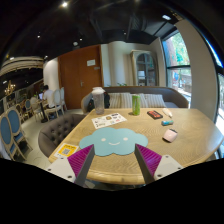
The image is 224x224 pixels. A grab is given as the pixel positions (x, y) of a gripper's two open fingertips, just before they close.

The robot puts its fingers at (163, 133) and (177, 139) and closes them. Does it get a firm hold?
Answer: Yes

